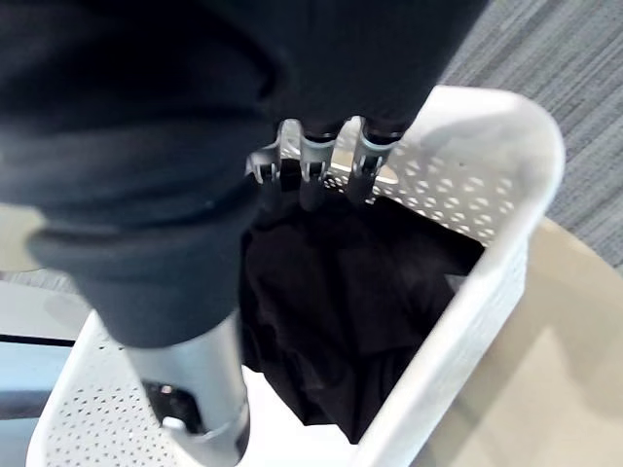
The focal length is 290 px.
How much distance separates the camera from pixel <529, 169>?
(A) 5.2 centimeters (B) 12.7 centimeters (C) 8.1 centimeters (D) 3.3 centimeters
(B)

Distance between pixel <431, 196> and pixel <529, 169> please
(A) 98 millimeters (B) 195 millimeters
(A)

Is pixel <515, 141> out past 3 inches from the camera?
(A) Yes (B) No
(A)

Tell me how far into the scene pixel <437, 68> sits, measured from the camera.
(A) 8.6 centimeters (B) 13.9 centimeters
(A)

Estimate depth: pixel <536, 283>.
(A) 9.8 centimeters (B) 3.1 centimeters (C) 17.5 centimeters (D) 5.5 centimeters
(C)

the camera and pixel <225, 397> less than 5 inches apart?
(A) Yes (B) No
(A)

